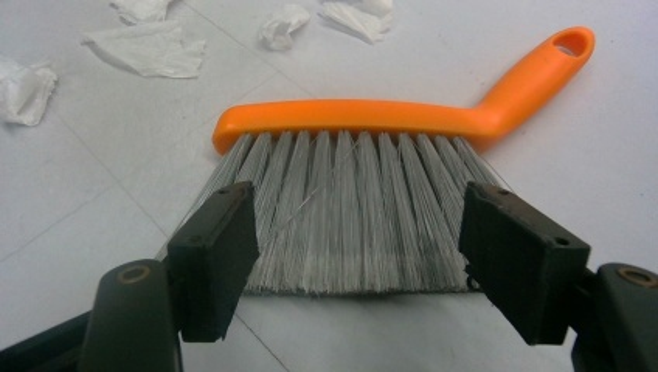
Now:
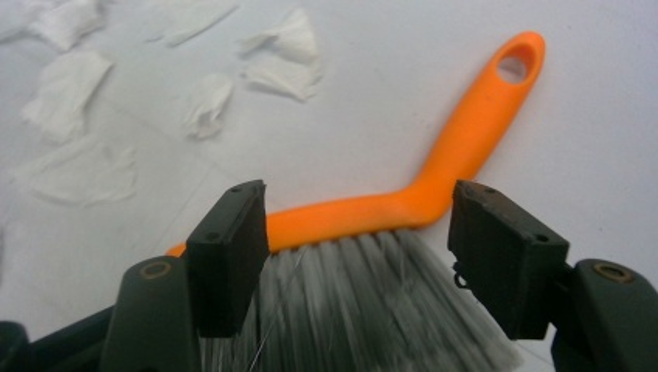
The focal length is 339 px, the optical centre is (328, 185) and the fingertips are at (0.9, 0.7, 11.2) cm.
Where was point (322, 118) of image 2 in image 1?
[386, 58]
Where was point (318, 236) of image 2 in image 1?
[377, 125]
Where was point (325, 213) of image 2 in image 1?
[387, 107]
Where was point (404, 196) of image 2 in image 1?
[467, 115]
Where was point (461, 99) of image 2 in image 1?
[519, 61]
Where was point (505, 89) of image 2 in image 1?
[561, 56]
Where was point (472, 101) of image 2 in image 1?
[530, 60]
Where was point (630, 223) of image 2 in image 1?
out of view
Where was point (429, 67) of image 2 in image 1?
[487, 42]
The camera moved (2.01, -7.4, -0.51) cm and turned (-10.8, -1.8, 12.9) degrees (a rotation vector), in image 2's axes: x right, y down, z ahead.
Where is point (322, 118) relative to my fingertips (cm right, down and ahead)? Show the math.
Same point in image 1: (386, 58)
Lens distortion: small
With the camera's turn undone = (386, 58) rotated by (10.8, 1.8, -12.9) degrees = (363, -34)
Parallax in y = -34 − 118 = -152 px
Pixels from centre = -34 − 185 = -219 px
Depth = (focal length × move down − pixels from centre × move ahead) / parallax = (339 × (-7.4) − (-219) × (-0.51)) / (-152) = (-2508.6 − 111.69) / (-152) = -2620.29 / (-152) = 17.2 cm
Right of the camera = (x − centre x) × depth / focal length = (322 − 328) × 17.2 / 339 = -0.3 cm
Down from the camera = (y − centre y) × depth / focal length = (118 − 185) × 17.2 / 339 = -3.4 cm
Offset = (right, down, depth) − fingertips = (-0.3, -3.4, 17.2) − (0.9, 0.7, 11.2) = (-1.2, -4.1, 6.0) cm
Would the fingertips close on that exact spot? no
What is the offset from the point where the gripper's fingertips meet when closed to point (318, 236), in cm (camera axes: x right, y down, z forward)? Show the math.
Same point in image 1: (377, 125)
Lens distortion: small
With the camera's turn undone = (377, 125) rotated by (10.8, 1.8, -12.9) degrees = (368, 45)
Parallax in y = 45 − 236 = -191 px
Pixels from centre = 45 − 185 = -140 px
Depth = (focal length × move down − pixels from centre × move ahead) / parallax = (339 × (-7.4) − (-140) × (-0.51)) / (-191) = (-2508.6 − 71.4) / (-191) = -2580 / (-191) = 13.5 cm
Right of the camera = (x − centre x) × depth / focal length = (318 − 328) × 13.5 / 339 = -0.4 cm
Down from the camera = (y − centre y) × depth / focal length = (236 − 185) × 13.5 / 339 = 2.0 cm
Offset = (right, down, depth) − fingertips = (-0.4, 2.0, 13.5) − (0.9, 0.7, 11.2) = (-1.3, 1.3, 2.3) cm
Would the fingertips close on that exact spot? no
